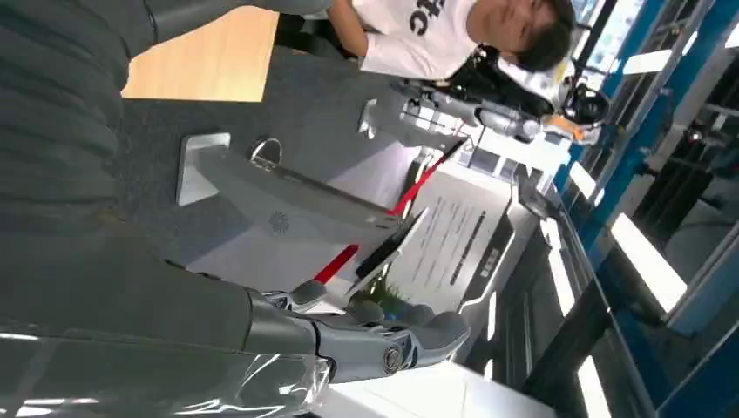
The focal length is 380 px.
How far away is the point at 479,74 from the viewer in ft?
6.570

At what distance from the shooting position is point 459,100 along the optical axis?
1984 mm

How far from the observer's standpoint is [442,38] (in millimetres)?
1056

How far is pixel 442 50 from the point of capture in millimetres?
1085

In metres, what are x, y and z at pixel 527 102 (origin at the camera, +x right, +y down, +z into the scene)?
(0.824, -0.573, 1.962)

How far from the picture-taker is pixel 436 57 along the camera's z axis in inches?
43.40

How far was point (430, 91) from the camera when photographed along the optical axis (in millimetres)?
2098

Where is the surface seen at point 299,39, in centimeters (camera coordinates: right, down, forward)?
(-20.5, -50.1, 109.0)

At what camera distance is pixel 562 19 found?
0.919 m

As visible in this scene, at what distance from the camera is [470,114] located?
1967mm

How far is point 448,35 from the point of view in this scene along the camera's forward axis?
3.434 ft
